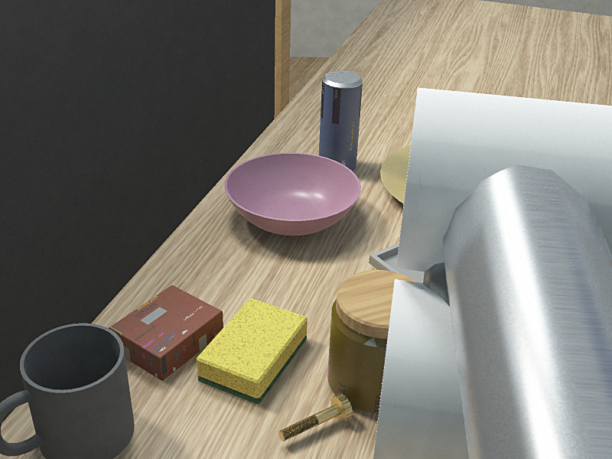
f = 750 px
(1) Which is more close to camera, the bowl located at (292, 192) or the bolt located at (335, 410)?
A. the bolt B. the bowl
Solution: A
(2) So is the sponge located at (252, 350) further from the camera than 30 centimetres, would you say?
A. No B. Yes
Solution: B
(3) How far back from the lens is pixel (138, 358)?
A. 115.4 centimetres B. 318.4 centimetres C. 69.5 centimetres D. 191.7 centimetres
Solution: C
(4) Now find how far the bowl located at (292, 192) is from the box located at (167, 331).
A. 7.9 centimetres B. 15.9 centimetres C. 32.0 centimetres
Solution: C
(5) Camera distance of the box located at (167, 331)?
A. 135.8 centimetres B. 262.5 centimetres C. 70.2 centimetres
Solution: C
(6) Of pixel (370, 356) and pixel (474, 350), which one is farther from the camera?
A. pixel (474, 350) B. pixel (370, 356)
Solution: B
